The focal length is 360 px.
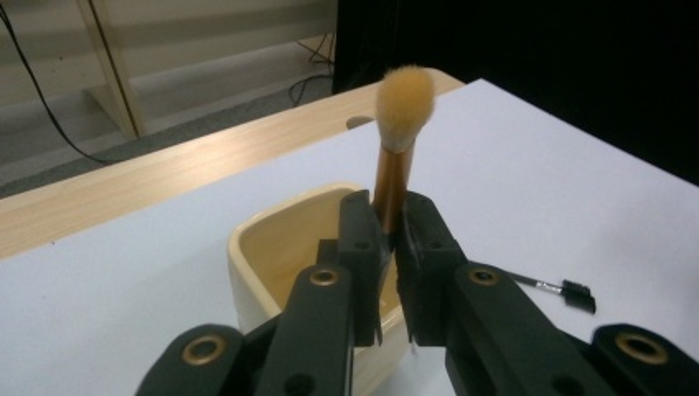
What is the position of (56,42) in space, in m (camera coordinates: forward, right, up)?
(1.017, -0.841, 0.446)

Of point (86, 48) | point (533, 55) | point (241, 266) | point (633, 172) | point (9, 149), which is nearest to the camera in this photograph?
point (241, 266)

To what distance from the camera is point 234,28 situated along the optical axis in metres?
1.38

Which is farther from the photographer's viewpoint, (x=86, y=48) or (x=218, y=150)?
(x=86, y=48)

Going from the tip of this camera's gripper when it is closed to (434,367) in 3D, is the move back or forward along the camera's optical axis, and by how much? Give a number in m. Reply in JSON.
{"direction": "forward", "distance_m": 0.130}

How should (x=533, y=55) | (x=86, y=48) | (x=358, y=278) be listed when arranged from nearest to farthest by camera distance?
(x=358, y=278), (x=533, y=55), (x=86, y=48)

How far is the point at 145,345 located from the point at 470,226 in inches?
11.06

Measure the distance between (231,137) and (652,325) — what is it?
449 mm

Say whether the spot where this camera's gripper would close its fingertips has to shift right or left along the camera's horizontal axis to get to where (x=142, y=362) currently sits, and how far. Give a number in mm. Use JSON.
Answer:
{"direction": "left", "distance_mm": 139}

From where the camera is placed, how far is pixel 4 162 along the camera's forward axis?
114.1cm

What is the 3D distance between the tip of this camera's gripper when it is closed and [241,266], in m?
0.07

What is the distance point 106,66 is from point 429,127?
3.828 feet

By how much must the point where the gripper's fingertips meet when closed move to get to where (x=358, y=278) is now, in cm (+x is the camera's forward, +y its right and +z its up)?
(-3.7, -0.8, -1.0)

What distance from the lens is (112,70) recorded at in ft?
3.82

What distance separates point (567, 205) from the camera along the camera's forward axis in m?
0.39

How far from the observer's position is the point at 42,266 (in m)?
0.26

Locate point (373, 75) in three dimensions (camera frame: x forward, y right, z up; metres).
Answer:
(1.495, 0.097, 0.513)

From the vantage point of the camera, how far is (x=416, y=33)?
4.358ft

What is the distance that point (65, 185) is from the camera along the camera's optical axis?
34.1cm

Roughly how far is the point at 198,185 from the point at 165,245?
0.09m

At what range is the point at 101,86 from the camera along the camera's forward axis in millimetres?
1261

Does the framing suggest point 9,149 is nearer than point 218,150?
No

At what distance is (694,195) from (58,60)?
1.47m

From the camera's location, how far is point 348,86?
1.48m

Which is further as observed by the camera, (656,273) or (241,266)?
(656,273)

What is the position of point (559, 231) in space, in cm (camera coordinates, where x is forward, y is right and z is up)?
(35.4, 20.9, -3.4)

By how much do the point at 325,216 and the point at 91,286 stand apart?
18.2 centimetres
